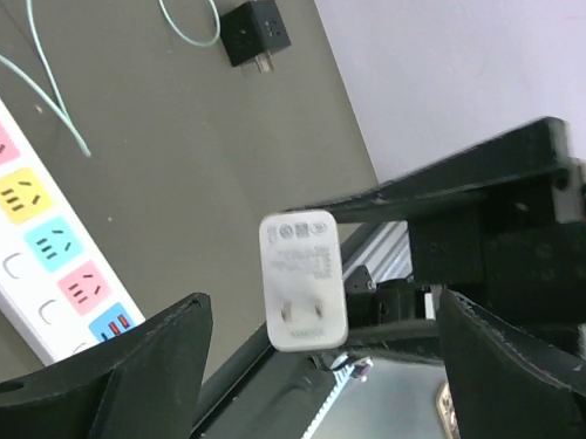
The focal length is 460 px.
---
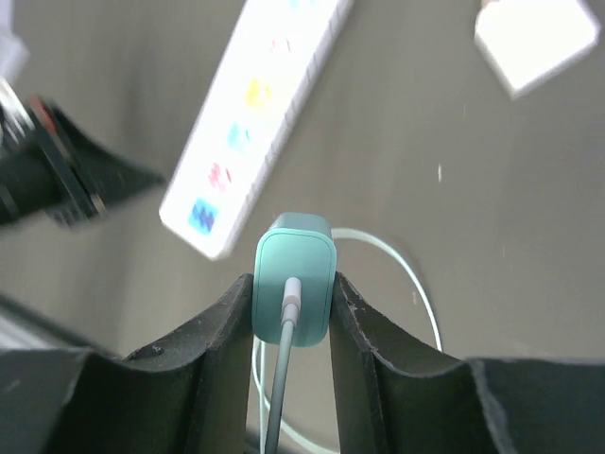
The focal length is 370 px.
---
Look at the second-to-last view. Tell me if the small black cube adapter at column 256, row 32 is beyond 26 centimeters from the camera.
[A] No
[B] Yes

[B] Yes

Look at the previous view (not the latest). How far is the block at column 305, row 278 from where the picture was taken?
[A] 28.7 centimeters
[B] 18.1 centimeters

[B] 18.1 centimeters

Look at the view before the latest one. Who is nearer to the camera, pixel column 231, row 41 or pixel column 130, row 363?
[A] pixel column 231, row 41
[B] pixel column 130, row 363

[B] pixel column 130, row 363

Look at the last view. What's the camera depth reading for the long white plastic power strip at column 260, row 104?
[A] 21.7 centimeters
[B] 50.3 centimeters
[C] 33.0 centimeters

[C] 33.0 centimeters

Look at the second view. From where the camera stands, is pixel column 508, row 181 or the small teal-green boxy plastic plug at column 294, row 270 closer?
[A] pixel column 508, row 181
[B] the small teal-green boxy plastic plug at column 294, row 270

[B] the small teal-green boxy plastic plug at column 294, row 270

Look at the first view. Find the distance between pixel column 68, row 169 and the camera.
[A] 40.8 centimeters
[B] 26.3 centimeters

[A] 40.8 centimeters

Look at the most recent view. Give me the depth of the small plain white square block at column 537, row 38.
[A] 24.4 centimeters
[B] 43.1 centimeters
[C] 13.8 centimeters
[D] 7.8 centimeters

[A] 24.4 centimeters

